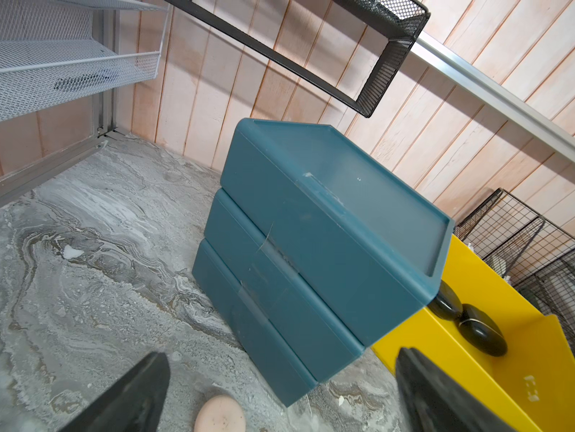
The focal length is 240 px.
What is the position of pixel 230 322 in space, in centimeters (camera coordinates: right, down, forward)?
(-7.2, 12.5, 30.0)

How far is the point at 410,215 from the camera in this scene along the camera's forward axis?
0.241 metres

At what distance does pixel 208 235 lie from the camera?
283 mm

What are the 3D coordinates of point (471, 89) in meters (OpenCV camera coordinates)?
(0.327, -0.210, 0.442)

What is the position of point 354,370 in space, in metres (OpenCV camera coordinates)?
(0.096, 0.208, 0.345)

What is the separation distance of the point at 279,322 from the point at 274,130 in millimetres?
177

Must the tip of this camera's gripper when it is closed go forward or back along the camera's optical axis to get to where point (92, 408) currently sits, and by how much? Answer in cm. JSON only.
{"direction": "back", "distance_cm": 3.1}

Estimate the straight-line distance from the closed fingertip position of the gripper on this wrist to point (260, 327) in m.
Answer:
0.181

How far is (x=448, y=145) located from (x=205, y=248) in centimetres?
54.7

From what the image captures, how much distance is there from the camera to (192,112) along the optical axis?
0.528 meters

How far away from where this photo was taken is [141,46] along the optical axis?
0.468 m

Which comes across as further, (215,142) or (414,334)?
(215,142)

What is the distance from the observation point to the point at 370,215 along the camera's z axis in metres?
0.199

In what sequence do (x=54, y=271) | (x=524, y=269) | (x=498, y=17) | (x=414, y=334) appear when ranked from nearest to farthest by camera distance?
(x=414, y=334), (x=54, y=271), (x=498, y=17), (x=524, y=269)

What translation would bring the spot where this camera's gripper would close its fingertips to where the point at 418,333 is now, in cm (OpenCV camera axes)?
(9.0, 2.2, 6.9)

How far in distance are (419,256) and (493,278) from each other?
6.63 inches

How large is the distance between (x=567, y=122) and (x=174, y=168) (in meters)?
0.796

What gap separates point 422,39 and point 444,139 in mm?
209

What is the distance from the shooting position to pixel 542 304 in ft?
1.669

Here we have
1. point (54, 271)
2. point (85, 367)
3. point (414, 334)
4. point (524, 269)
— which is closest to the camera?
point (414, 334)

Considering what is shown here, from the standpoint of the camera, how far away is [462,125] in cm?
51.6

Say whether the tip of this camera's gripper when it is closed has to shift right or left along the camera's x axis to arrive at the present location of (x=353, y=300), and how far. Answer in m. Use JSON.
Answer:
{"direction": "right", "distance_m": 0.052}

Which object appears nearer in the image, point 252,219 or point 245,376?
point 252,219

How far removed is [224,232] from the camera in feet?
0.865

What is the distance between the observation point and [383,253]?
16.8 centimetres

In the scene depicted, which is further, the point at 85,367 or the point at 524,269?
the point at 524,269

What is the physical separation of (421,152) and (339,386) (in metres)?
0.475
